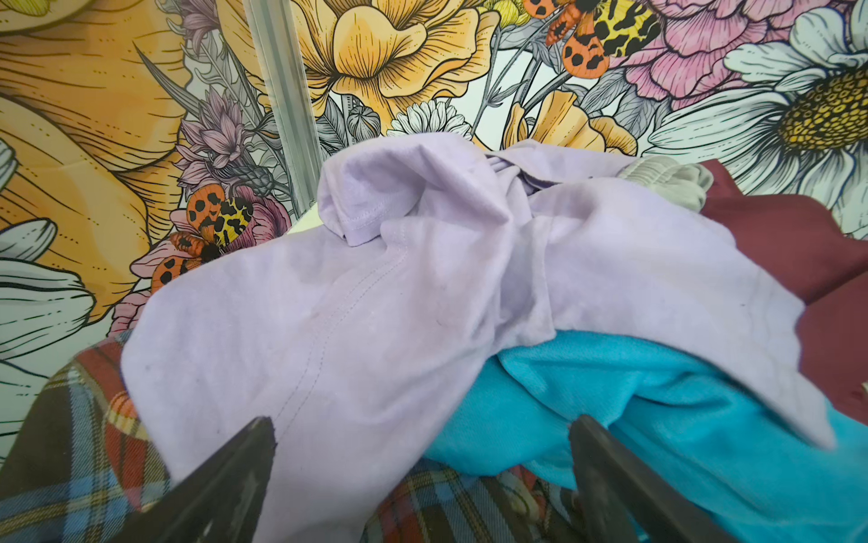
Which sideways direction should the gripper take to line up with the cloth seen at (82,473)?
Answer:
left
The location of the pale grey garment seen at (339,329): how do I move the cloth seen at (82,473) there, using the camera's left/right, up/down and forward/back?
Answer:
116 mm right, 62 mm up, 4 mm forward
